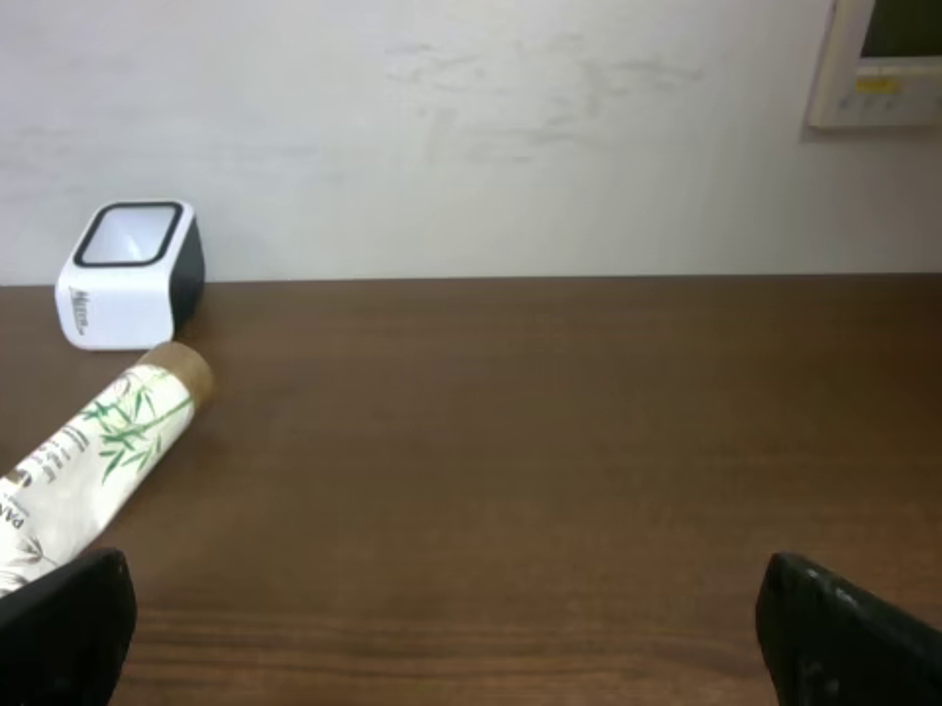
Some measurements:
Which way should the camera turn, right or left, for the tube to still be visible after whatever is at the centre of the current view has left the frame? Left.
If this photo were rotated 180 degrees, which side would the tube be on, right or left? Right.
